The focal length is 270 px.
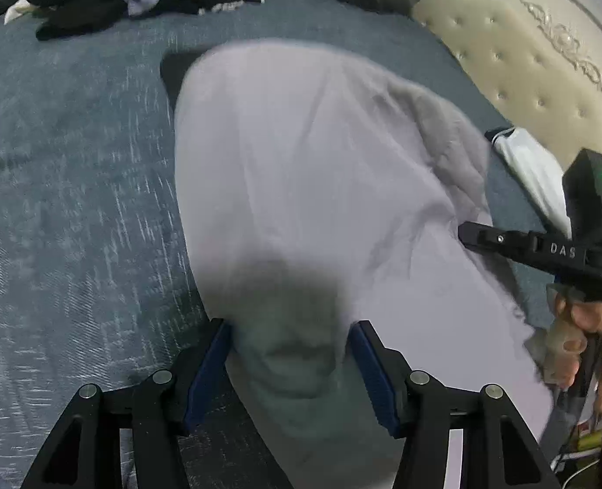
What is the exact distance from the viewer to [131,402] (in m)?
0.06

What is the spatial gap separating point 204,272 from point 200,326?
2.7 cm

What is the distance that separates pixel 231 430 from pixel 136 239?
0.11 metres

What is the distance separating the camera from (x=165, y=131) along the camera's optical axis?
0.523ft

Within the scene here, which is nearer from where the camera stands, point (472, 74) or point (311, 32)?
point (311, 32)

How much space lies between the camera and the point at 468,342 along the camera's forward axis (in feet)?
0.55

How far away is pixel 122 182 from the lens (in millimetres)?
134

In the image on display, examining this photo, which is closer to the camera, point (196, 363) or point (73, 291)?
point (196, 363)

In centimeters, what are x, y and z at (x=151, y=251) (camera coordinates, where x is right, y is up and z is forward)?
(-7.9, -0.4, 12.5)

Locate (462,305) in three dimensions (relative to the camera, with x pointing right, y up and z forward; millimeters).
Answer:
(124, -46, 175)

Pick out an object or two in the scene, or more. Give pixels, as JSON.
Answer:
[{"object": "headboard", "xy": [528, 55]}, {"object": "pale garment", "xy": [311, 164]}, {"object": "blue bedspread", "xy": [53, 199]}]

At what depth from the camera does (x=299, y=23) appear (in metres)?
0.33

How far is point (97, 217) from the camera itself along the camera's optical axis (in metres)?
0.12

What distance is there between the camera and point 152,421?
0.05m

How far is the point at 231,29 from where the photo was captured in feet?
0.83

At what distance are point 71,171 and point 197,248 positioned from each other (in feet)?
0.36

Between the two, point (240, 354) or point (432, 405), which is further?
point (240, 354)

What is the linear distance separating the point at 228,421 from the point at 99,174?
164mm
